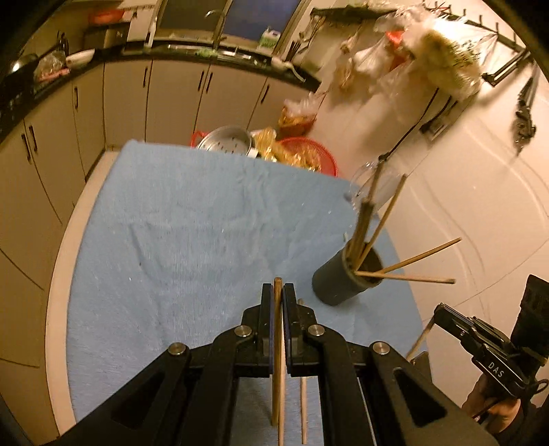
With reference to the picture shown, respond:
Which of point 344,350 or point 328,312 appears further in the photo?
point 328,312

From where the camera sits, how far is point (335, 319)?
327mm

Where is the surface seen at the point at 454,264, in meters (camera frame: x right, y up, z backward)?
(0.508, -0.081, -0.427)

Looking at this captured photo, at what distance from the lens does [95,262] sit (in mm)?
220

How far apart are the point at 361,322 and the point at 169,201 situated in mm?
409

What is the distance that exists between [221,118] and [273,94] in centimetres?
38.0

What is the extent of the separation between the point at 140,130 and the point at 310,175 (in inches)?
52.49

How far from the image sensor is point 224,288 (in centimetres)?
28.8

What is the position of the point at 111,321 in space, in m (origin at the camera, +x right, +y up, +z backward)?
(-0.209, -0.110, -0.192)

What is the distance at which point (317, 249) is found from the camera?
40.2cm

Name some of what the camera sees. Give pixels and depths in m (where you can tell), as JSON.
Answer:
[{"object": "metal pot", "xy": [226, 141], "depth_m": 0.790}, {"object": "dark grey cup", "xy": [345, 276], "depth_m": 0.280}, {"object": "wooden chopstick", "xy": [276, 347]}, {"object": "red basket", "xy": [309, 154], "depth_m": 0.931}, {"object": "blue towel", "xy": [172, 223], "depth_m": 0.310}]

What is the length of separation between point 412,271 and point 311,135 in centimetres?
98.8

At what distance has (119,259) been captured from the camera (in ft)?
0.791

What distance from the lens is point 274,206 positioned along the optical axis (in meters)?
0.424

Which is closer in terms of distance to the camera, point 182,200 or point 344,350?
point 344,350

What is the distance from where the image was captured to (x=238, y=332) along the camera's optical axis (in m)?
0.078

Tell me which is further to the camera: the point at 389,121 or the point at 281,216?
the point at 389,121

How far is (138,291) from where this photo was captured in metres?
0.232
